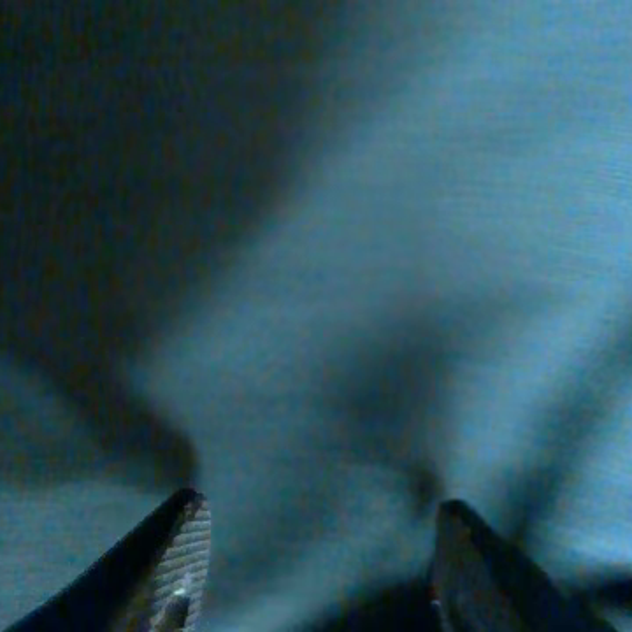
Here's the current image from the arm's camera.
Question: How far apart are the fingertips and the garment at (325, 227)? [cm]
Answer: 4.9

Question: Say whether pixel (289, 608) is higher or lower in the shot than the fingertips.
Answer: lower

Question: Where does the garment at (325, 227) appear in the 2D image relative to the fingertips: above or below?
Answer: above

